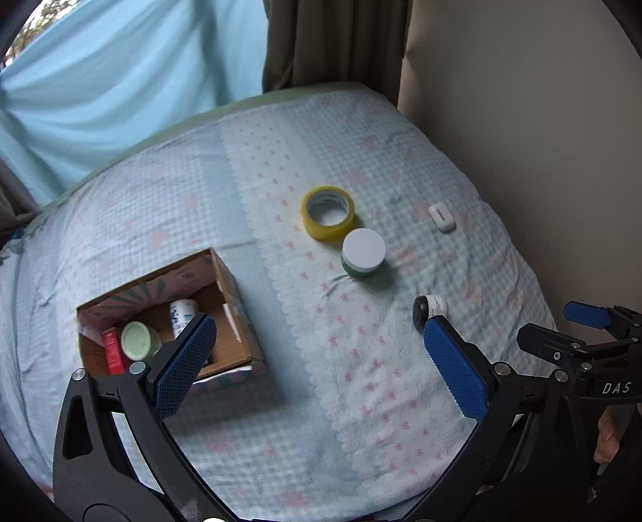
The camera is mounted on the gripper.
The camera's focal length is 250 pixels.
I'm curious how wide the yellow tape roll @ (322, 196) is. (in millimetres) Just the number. 94
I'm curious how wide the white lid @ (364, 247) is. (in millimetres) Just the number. 69
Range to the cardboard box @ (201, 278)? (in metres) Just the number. 0.368
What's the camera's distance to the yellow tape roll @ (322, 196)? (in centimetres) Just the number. 46.3
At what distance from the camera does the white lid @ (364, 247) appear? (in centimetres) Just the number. 38.3
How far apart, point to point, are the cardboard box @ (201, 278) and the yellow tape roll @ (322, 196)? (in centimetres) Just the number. 26.3
